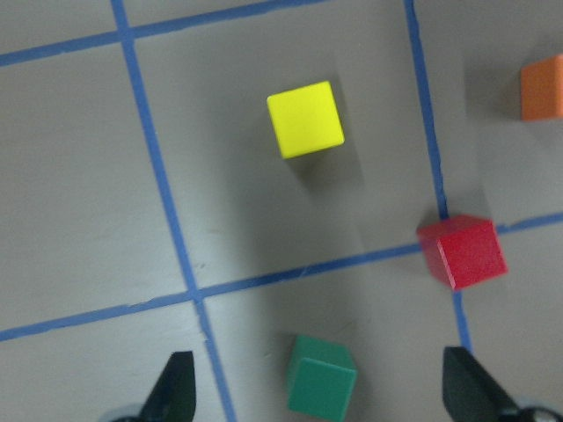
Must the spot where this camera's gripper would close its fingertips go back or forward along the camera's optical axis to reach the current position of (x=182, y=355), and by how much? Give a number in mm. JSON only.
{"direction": "back", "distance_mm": 19}

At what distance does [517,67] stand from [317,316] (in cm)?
28.7

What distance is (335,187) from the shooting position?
36.7 cm

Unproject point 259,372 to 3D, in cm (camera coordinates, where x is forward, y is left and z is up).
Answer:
(38.8, 2.3, -15.2)

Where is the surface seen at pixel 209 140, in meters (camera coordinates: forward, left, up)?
(0.358, 0.065, 0.064)

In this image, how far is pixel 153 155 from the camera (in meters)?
0.358

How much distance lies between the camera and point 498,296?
0.387 meters

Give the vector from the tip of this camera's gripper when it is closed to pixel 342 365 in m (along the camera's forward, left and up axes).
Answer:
(0.182, -0.037, -0.071)

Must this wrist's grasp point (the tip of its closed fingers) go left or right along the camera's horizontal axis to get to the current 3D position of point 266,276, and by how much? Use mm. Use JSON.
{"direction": "left", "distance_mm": 28}

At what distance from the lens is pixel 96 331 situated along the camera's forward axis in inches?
14.86

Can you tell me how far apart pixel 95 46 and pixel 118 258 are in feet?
0.606

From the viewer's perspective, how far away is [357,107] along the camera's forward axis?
358 mm

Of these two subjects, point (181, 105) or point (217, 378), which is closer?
point (181, 105)

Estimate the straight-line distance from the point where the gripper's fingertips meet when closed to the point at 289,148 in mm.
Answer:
186

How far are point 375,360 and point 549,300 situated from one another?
17.6 centimetres

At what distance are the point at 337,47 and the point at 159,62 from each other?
0.501ft

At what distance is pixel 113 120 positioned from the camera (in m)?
0.353

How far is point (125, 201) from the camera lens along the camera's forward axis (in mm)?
363

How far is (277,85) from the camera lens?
13.92 inches

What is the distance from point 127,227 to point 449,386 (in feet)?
0.997

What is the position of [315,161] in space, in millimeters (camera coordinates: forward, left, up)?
(363, -28, 46)

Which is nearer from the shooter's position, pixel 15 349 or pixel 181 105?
pixel 181 105

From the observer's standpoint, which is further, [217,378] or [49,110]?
[217,378]

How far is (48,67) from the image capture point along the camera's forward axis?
34.6 centimetres

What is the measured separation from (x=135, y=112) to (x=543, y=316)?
423 mm
